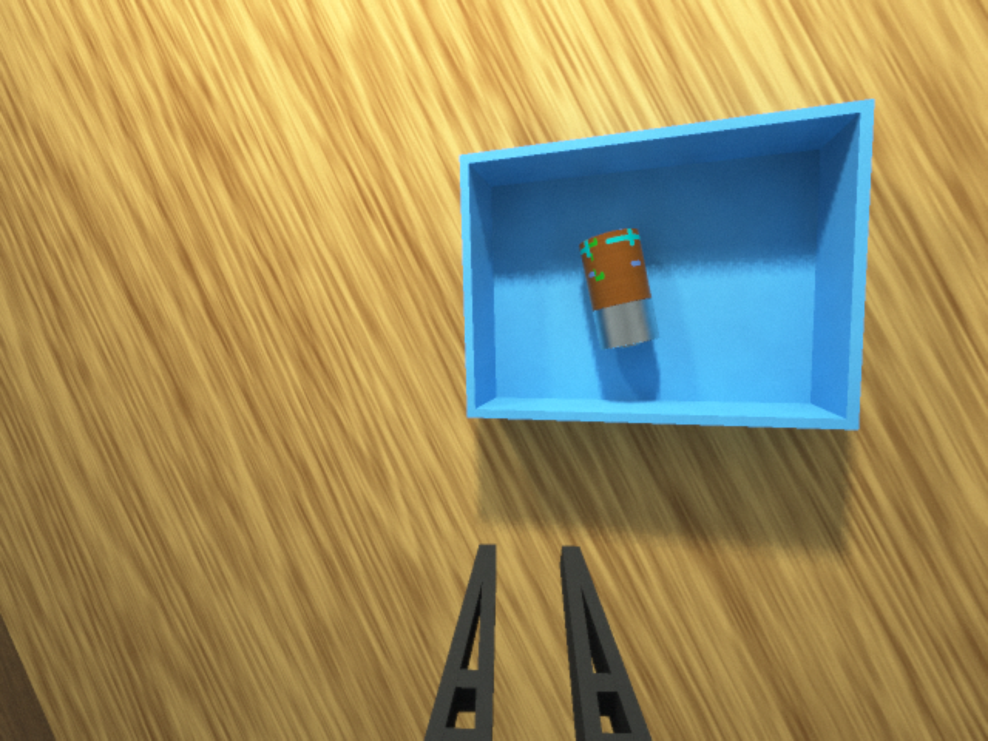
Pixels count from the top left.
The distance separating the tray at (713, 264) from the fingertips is 21.9 centimetres.
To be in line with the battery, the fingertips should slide 5.4 centimetres to the right.
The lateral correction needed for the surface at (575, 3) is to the right.
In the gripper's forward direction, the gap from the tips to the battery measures 16.5 centimetres.
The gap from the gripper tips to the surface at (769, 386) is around 21.5 centimetres.
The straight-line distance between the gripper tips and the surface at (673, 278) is 21.1 centimetres.
